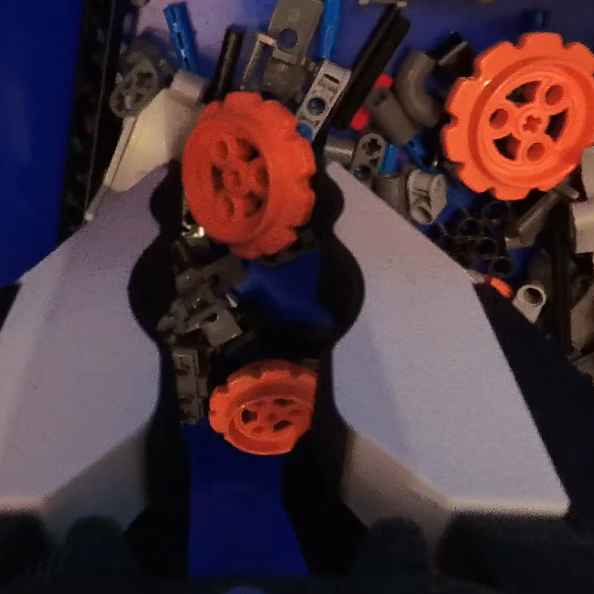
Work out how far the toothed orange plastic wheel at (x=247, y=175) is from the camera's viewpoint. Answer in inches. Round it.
Depth: 5 inches.
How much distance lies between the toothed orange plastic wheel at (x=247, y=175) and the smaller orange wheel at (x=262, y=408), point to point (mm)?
approx 84 millimetres
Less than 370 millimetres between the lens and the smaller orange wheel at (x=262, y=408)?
Yes.
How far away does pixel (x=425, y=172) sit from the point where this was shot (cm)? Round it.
About 16 centimetres.
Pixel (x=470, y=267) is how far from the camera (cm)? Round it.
17 centimetres or so.
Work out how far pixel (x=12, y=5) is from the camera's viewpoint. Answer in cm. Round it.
Roughly 9 centimetres from the viewpoint.
